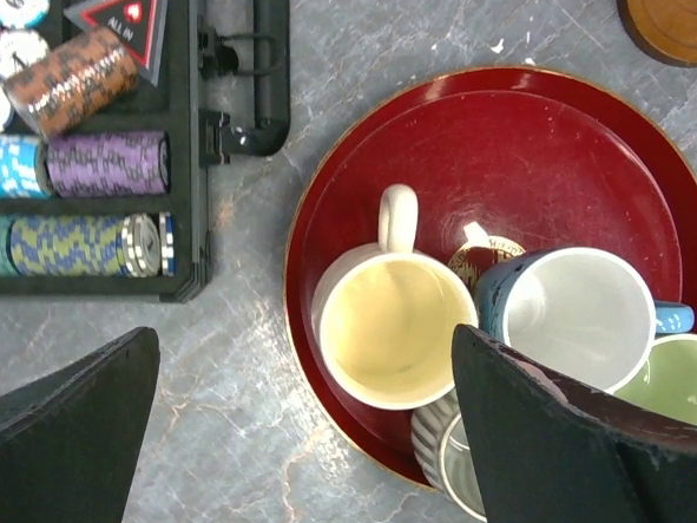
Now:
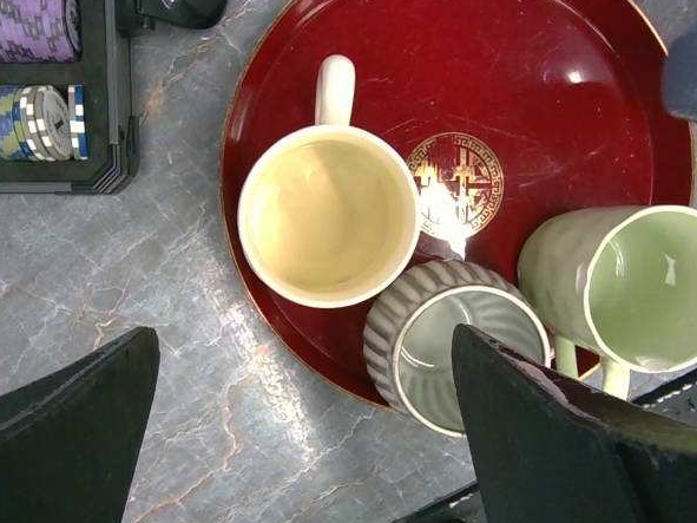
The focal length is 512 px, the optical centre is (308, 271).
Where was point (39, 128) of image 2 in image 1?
[136, 253]
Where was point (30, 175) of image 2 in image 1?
[125, 287]
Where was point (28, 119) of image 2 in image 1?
[128, 247]
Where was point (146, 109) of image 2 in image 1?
[219, 220]
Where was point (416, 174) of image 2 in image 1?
[458, 274]
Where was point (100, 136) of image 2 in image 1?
[184, 254]
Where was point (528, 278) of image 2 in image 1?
hidden
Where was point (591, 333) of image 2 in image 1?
hidden
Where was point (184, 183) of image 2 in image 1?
[251, 284]
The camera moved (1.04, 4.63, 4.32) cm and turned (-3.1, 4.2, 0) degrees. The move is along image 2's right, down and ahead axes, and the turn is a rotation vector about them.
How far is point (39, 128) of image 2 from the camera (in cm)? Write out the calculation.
Match in image 1: (136, 253)
Lens distortion: small
Without the rotation = (136, 253) rotated by (3.1, -4.2, 0) degrees = (92, 224)
Parallax in y = 224 − 128 = 96 px
Pixels from centre = 224 − 271 = -47 px
Depth = (focal length × move down − pixels from centre × move ahead) ÷ parallax = (512 × 4.63 − (-47) × 4.32) ÷ 96 = (2370.56 − (-203.04)) ÷ 96 = 2573.6 ÷ 96 = 26.8 cm
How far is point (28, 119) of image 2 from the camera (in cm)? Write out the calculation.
Match in image 1: (128, 247)
Lens distortion: small
Without the rotation = (128, 247) rotated by (3.1, -4.2, 0) degrees = (84, 218)
Parallax in y = 218 − 119 = 99 px
Pixels from centre = 218 − 271 = -53 px
Depth = (focal length × move down − pixels from centre × move ahead) ÷ parallax = (512 × 4.63 − (-53) × 4.32) ÷ 99 = (2370.56 − (-228.96)) ÷ 99 = 2599.52 ÷ 99 = 26.3 cm
